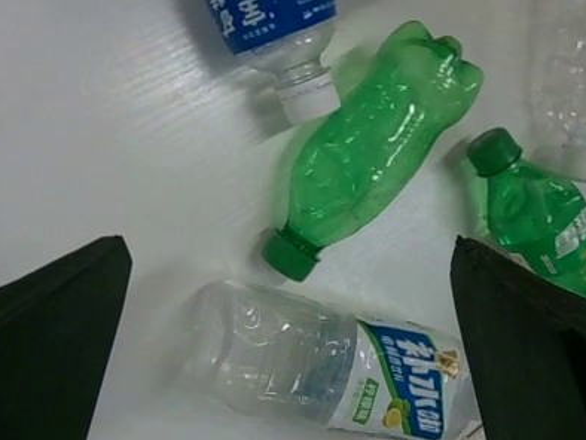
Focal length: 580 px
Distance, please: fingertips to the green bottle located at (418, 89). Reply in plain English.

It's 19.2cm.

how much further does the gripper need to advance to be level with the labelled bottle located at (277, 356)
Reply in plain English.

3.8cm in the pointing direction.

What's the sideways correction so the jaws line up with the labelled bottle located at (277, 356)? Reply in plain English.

It's 1.0cm left.

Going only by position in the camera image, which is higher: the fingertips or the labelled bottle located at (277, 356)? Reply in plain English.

In the camera image, the fingertips appear higher than the labelled bottle located at (277, 356).

